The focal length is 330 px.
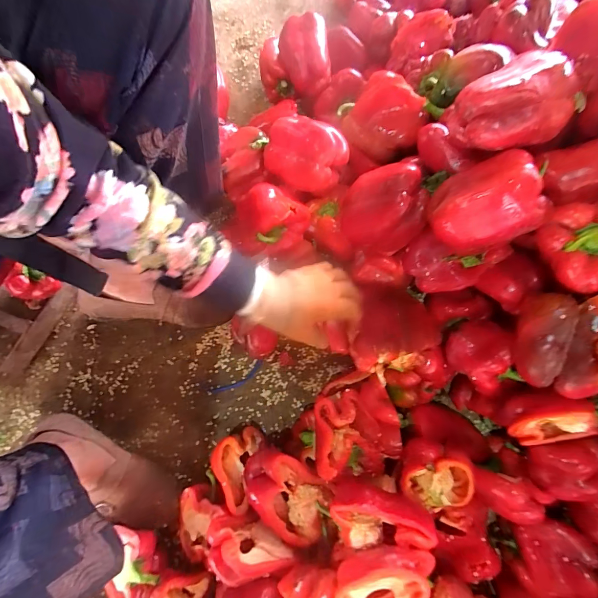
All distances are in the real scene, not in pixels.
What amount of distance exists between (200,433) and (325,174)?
442 millimetres

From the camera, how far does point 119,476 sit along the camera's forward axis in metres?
0.451

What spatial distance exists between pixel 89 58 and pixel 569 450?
0.650 meters

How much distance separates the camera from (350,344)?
470mm

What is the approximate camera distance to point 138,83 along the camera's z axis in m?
0.264

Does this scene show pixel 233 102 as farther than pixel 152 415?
Yes

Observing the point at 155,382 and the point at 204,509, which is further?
the point at 155,382

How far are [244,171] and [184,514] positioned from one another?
51.2 cm

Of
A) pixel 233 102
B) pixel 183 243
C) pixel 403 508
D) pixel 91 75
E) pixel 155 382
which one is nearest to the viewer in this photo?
pixel 91 75

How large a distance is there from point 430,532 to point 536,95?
18.42 inches

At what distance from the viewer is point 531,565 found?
17.05 inches

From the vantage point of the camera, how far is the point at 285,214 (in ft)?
1.436

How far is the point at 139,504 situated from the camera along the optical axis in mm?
474

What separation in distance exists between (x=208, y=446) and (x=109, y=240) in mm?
371

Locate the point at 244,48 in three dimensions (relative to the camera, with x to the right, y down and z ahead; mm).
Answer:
(-116, -532, 701)

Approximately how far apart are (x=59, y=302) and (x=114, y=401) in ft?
0.613

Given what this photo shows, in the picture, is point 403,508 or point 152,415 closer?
point 403,508

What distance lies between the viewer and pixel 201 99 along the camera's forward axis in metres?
0.333

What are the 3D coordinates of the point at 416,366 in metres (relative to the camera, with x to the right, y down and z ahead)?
(0.166, 0.095, 0.466)

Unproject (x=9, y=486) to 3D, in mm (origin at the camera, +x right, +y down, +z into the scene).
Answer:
(-276, 179, 314)

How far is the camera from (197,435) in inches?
20.81

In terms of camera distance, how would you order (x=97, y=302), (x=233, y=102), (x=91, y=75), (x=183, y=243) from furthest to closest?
(x=233, y=102) → (x=97, y=302) → (x=183, y=243) → (x=91, y=75)

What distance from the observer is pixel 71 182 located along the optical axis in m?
0.232
